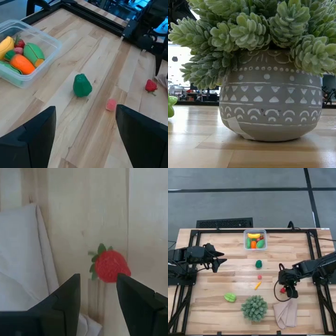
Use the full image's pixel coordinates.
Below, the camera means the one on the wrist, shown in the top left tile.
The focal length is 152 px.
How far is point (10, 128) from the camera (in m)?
0.304
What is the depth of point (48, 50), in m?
0.433
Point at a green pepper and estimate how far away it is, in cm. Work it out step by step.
Position in the image: (82, 86)
Edge pixels: (79, 74), (84, 96)
Size in the image = √((84 - 79)² + (96 - 74)²) = 23 px
True size ≈ 5.6 cm
Depth = focal length · true size / size in the image = 152 · 5.6 / 23 = 37.0 cm
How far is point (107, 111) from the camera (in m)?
0.392
